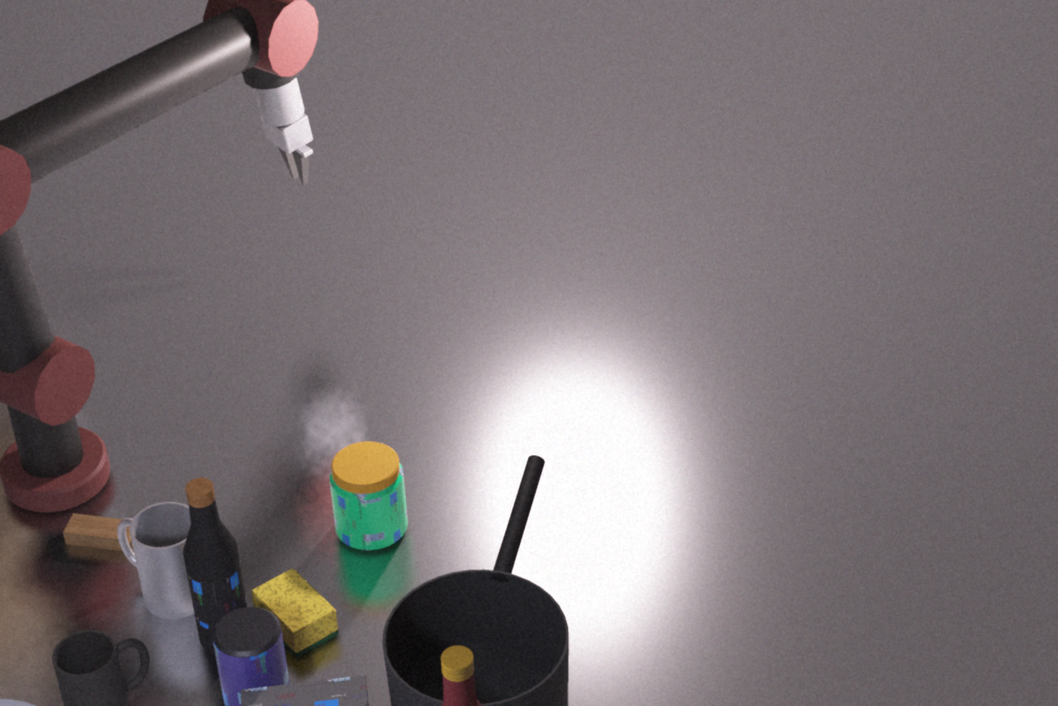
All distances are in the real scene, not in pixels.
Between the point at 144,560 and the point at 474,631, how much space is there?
38.4 cm

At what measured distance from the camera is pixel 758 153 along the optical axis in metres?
3.06

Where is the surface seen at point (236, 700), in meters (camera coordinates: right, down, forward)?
(-0.319, 0.379, 2.178)

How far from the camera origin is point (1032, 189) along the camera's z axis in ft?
9.73

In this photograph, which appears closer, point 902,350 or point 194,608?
point 194,608

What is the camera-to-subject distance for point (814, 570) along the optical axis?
2.36 metres

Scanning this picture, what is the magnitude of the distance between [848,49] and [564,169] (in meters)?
0.59

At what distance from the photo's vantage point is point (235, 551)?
2.21m

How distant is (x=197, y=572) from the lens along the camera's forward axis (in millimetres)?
2200

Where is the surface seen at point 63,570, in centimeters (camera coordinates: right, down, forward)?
(-55.8, 26.0, 239.3)

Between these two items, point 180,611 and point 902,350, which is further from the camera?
point 902,350

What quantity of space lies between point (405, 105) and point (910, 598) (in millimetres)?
1289

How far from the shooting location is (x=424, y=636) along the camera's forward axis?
223.6cm

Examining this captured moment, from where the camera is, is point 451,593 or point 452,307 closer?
point 451,593

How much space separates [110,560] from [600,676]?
618mm

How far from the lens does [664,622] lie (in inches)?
90.44

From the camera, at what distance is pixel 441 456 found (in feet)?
8.31

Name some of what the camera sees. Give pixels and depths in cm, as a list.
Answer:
- sponge [297, 611]: 227.3 cm
- block [93, 531]: 241.4 cm
